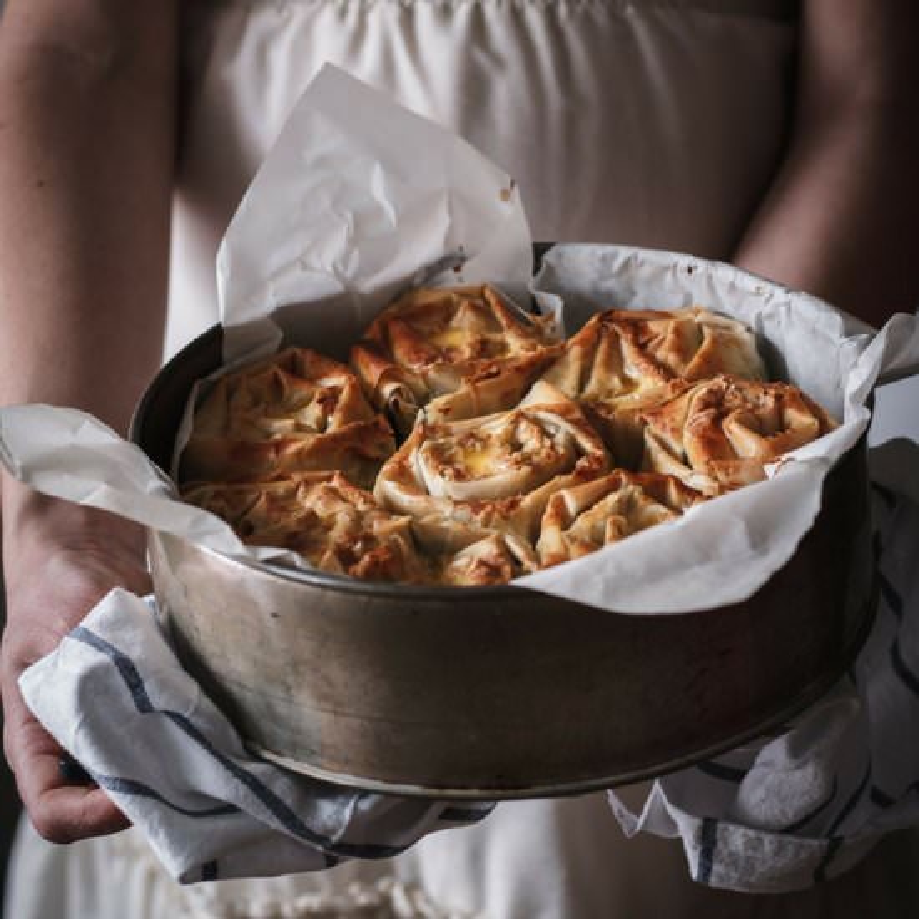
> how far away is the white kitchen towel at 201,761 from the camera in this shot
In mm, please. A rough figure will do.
663 mm
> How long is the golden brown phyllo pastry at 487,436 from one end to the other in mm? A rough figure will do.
219 mm
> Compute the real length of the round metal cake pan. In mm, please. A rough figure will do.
197 mm
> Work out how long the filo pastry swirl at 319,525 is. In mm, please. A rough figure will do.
81 mm
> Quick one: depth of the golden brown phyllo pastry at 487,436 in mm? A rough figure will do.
730 mm
